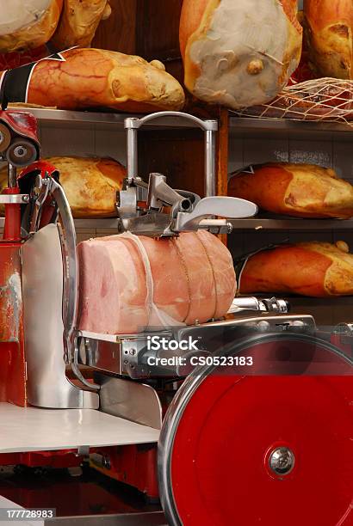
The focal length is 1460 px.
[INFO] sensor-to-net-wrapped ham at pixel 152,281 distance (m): 2.43
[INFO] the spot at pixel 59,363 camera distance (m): 2.71
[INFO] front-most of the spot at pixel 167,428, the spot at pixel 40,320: spot at pixel 167,428
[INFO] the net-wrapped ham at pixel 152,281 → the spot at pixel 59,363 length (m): 0.37
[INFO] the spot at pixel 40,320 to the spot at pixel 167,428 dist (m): 0.60
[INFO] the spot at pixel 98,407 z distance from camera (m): 2.68
